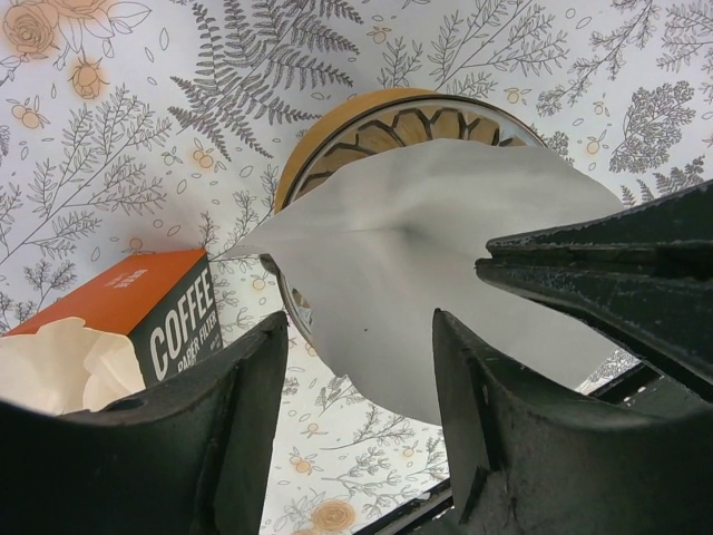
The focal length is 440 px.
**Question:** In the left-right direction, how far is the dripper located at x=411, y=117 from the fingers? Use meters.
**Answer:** Right by 0.018 meters

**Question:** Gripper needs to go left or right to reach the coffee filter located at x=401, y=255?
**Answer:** Right

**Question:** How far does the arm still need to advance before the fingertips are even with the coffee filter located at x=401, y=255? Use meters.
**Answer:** About 0.030 meters

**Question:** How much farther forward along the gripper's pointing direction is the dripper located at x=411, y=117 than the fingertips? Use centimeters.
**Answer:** About 5.0 centimeters

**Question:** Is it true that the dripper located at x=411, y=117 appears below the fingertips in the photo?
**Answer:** No

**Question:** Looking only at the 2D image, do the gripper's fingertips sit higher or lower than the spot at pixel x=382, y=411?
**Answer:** Higher

